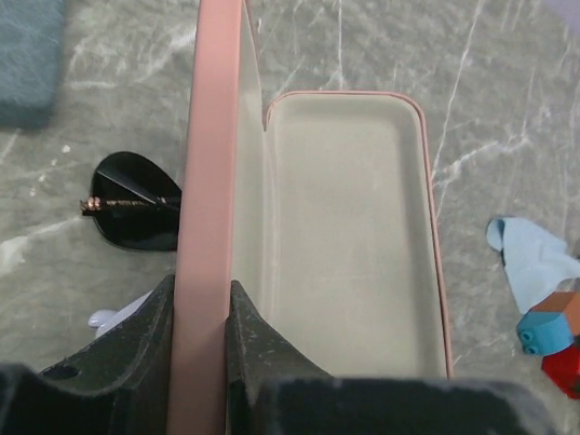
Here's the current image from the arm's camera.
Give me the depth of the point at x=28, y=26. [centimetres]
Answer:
Approximately 19.9cm.
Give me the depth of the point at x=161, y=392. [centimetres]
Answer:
Approximately 8.6cm.
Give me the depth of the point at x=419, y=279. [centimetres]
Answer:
Approximately 19.1cm.
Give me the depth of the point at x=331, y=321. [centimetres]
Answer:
Approximately 18.5cm.
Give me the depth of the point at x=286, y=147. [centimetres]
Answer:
Approximately 21.3cm.
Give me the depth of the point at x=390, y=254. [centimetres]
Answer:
Approximately 19.5cm.
